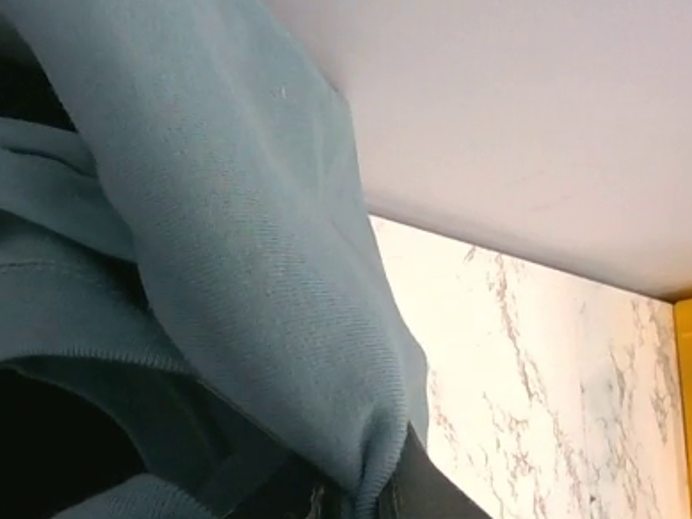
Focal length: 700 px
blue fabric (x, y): (235, 203)
